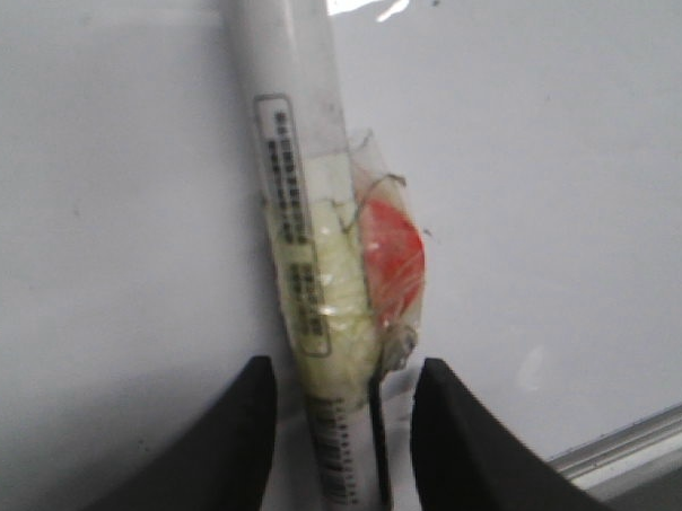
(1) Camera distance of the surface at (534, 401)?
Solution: Approx. 144 millimeters
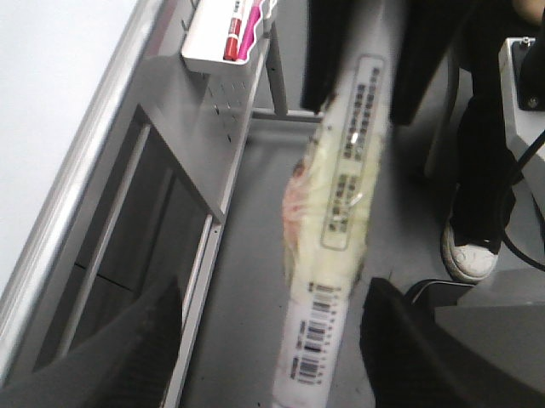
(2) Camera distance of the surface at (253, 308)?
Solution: Approx. 1038 millimeters
